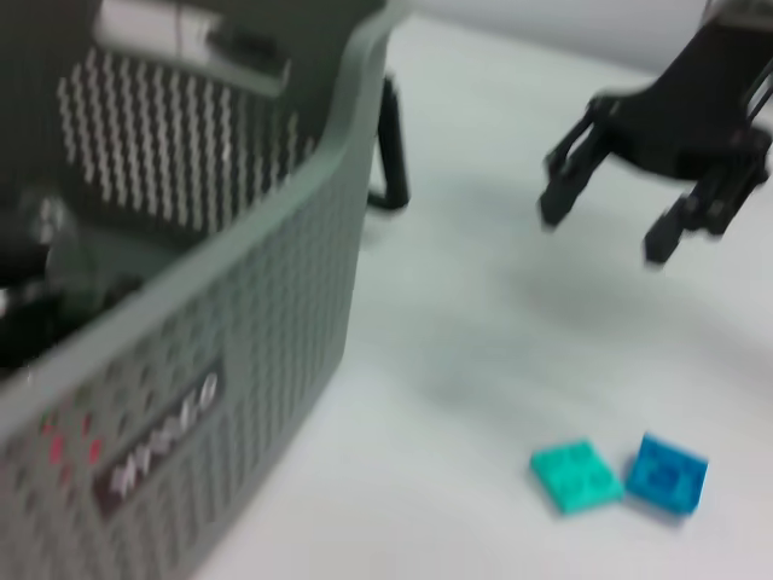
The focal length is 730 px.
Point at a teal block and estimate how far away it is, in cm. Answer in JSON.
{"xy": [575, 476], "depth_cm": 34.2}
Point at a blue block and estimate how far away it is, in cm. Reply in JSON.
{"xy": [667, 476], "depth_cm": 34.8}
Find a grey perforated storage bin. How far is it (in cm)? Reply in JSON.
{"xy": [143, 429], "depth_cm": 20.7}
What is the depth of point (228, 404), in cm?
25.2
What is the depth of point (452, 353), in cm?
41.3
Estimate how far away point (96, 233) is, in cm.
45.1
